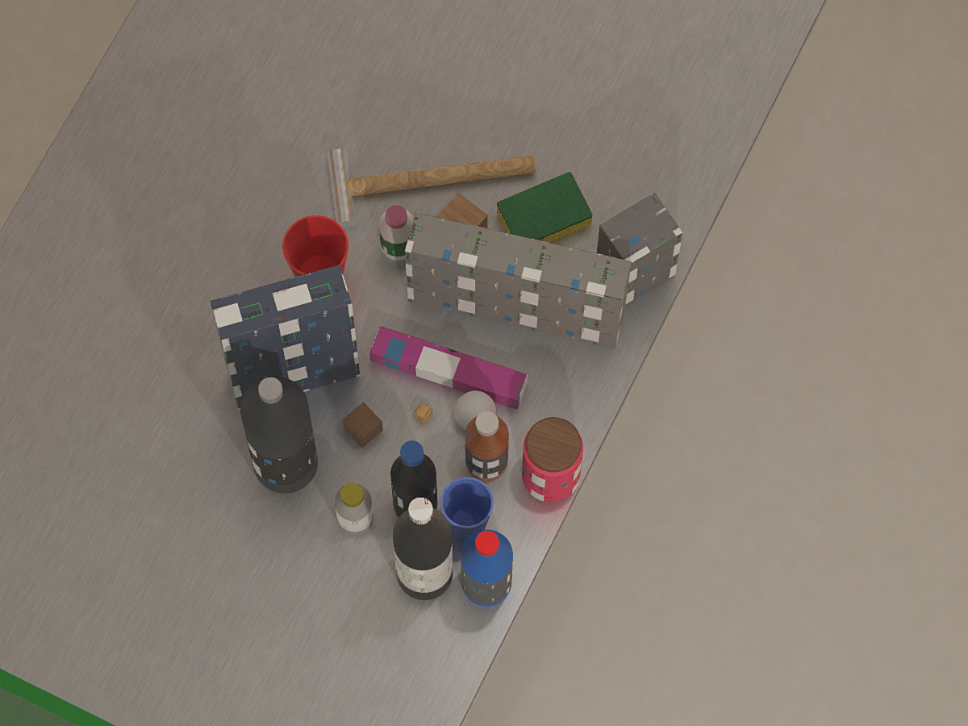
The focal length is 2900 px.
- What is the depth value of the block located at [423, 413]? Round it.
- ~4.0 metres
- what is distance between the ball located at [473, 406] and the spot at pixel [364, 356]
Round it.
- ~0.2 metres
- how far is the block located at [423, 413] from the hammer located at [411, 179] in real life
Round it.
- ~0.3 metres
